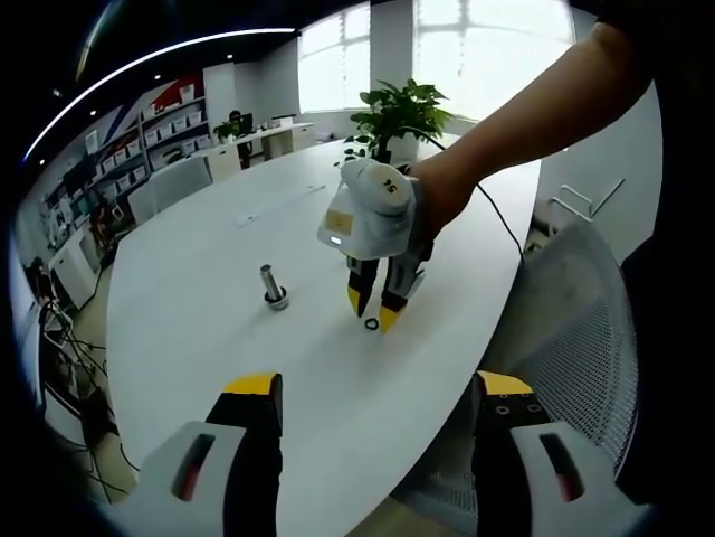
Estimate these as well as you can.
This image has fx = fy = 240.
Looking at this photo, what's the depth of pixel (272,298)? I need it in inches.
Somewhere near 12.1 inches.
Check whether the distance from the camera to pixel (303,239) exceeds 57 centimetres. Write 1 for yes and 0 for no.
0
